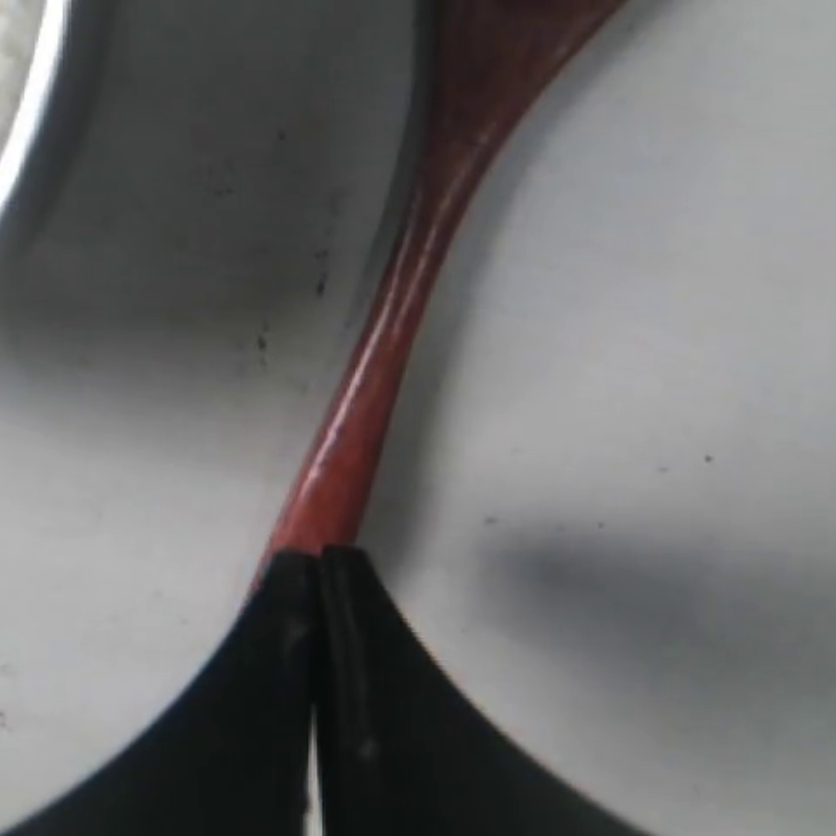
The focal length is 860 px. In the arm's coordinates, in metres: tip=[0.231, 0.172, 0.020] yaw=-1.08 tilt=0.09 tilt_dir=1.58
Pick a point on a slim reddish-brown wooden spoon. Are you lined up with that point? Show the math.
Slim reddish-brown wooden spoon: at (404, 279)
Where the gripper would land: (334, 514)
Offset right in the image ~ 0.010 m
Offset up in the image ~ 0.041 m
Image right, in the arm's axes = (cos(yaw), sin(yaw)) = (cos(-1.08), sin(-1.08)) = (0.471, -0.882)
Image up, in the arm's axes = (-sin(yaw), cos(yaw)) = (0.882, 0.471)
Move = offset right * image right + offset up * image up = 0.010 * (0.471, -0.882) + 0.041 * (0.882, 0.471) = (0.041, 0.010) m
Target = tip + move = (0.231, 0.172) + (0.041, 0.010) = (0.272, 0.182) m
Length of the move = sqrt(0.041**2 + 0.010**2) = 0.042 m
Lined up (within 0.02 m)? 0.042 >= 0.02, so no
